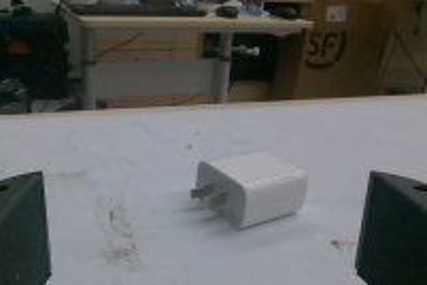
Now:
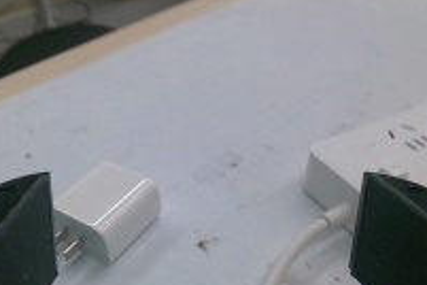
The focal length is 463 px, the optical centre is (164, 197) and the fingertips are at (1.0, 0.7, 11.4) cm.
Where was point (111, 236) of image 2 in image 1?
[254, 199]
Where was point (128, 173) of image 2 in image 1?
[284, 164]
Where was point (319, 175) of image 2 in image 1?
out of view
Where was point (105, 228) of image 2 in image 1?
[252, 189]
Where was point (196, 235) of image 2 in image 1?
[332, 235]
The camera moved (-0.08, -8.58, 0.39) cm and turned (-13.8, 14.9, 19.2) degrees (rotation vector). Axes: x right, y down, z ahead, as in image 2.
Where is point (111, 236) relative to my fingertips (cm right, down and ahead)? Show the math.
Match in image 1: (254, 199)
Lens distortion: small
With the camera's turn undone = (254, 199) rotated by (13.8, -14.9, -19.2) degrees = (112, 77)
Disparity in y = 77 − 236 = -159 px
Pixels from centre = 77 − 197 = -120 px
Depth = (focal length × move down − pixels from centre × move ahead) ÷ disparity = (463 × (-8.58) − (-120) × 0.39) ÷ (-159) = (-3972.54 − (-46.8)) ÷ (-159) = -3925.74 ÷ (-159) = 24.7 cm
Right of the camera = (x − centre x) × depth ÷ focal length = (111 − 164) × 24.7 ÷ 463 = -2.8 cm
Down from the camera = (y − centre y) × depth ÷ focal length = (236 − 197) × 24.7 ÷ 463 = 2.1 cm
Offset = (right, down, depth) − fingertips = (-2.8, 2.1, 24.7) − (1.0, 0.7, 11.4) = (-3.8, 1.4, 13.3) cm
Would closing now pinch that exact spot? no
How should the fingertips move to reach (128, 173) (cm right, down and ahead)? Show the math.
Match in image 1: (284, 164)
Lens distortion: small
With the camera's turn undone = (284, 164) rotated by (13.8, -14.9, -19.2) degrees = (129, 33)
Disparity in y = 33 − 173 = -140 px
Pixels from centre = 33 − 197 = -164 px
Depth = (focal length × move down − pixels from centre × move ahead) ÷ disparity = (463 × (-8.58) − (-164) × 0.39) ÷ (-140) = (-3972.54 − (-63.96)) ÷ (-140) = -3908.58 ÷ (-140) = 27.9 cm
Right of the camera = (x − centre x) × depth ÷ focal length = (128 − 164) × 27.9 ÷ 463 = -2.2 cm
Down from the camera = (y − centre y) × depth ÷ focal length = (173 − 197) × 27.9 ÷ 463 = -1.4 cm
Offset = (right, down, depth) − fingertips = (-2.2, -1.4, 27.9) − (1.0, 0.7, 11.4) = (-3.2, -2.1, 16.5) cm
Would closing now pinch that exact spot? no
